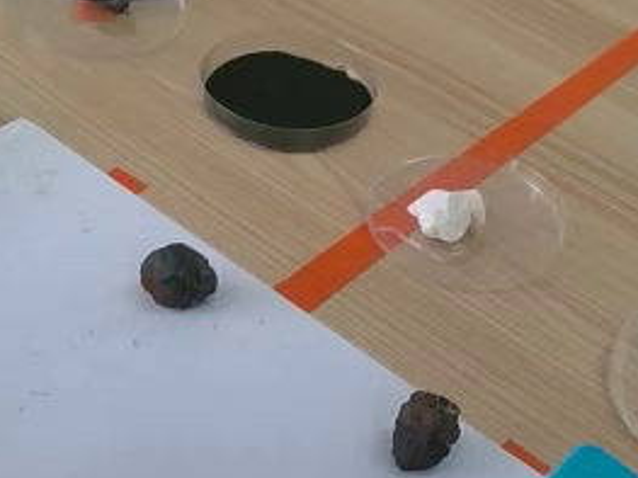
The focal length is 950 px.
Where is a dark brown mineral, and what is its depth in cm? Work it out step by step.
Pixel: (425, 435)
Endpoints: (417, 468), (436, 393)
Apparent span = √((436 − 417)² + (468 − 393)²) = 77 px
Real span ≈ 2.8 cm
Distance from the camera = focal length × real span ÷ apparent span = 950 × 2.8 ÷ 77 = 34.5 cm
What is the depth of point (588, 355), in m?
0.392
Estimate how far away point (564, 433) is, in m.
0.364
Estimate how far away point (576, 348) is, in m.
0.394
